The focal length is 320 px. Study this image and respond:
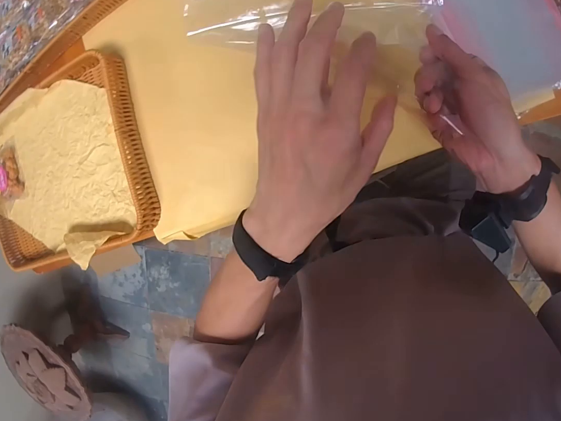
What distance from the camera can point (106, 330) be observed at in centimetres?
134.9

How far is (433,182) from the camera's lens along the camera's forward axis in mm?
537

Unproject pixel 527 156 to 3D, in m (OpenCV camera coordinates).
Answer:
(0.200, -0.044, 0.197)

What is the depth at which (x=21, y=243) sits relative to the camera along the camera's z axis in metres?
0.428

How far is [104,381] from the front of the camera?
4.645 feet

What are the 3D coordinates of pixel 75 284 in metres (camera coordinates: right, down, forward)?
(-1.012, 0.362, 1.306)

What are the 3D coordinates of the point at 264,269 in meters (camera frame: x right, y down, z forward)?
(-0.012, 0.047, 0.252)

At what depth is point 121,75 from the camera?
33.7 centimetres

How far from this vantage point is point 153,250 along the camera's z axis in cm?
121.6

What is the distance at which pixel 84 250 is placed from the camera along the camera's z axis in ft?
1.120

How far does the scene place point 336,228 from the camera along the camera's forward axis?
0.499 m

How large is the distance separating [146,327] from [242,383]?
1259 mm

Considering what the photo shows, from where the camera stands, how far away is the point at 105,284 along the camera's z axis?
1302 mm

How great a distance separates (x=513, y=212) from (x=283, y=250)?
8.34 inches

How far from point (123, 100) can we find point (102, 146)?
0.227 feet

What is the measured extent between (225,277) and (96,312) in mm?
1433

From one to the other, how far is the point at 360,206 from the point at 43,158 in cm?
51.6
